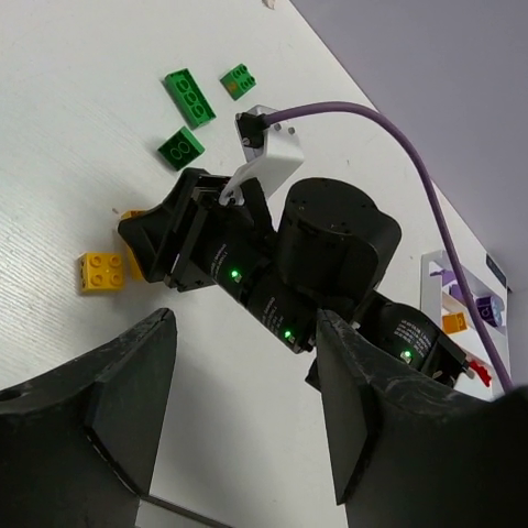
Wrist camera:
With the yellow brick near 100,268 as the reference, is the green lego near 182,85 to its left or right in the image?
[a] left
[b] right
-> b
To reach the green lego near 182,85, which vertical direction in the picture must the yellow brick near 100,268 travel?
[a] up
[b] down
-> a
